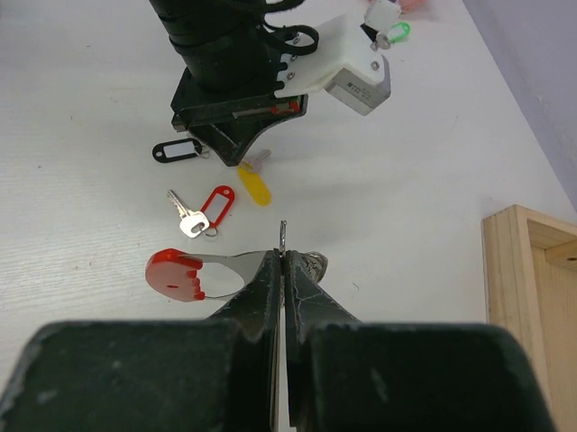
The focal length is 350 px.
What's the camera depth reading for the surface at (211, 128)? ~290 millimeters
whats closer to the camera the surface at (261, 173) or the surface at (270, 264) the surface at (270, 264)
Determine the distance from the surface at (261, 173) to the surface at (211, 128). ~93 millimeters
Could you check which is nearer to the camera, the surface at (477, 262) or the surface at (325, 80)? the surface at (325, 80)
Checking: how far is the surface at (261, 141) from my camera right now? ~387 millimeters
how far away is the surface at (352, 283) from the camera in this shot ~355 millimeters
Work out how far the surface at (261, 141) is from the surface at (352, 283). ~179 millimeters
